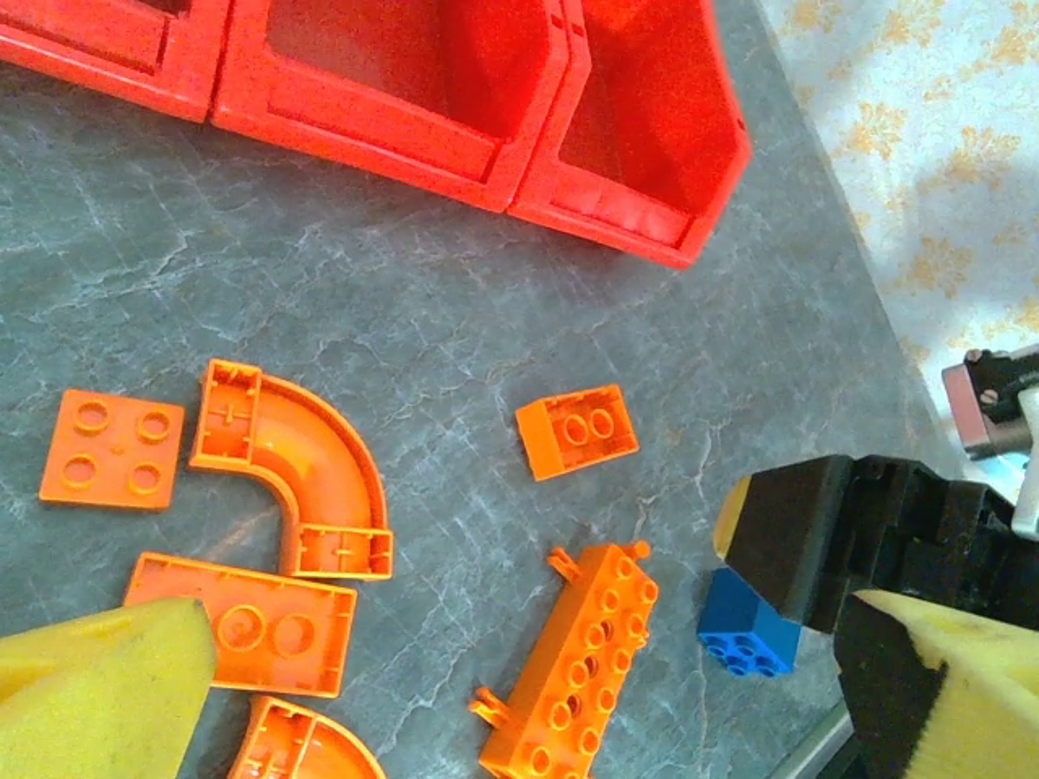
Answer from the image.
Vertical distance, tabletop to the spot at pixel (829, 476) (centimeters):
10
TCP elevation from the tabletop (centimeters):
14
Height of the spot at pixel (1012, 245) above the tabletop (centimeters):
9
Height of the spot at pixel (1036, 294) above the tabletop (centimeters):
9
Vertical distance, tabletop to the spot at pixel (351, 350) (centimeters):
0
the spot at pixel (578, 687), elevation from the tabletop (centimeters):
2
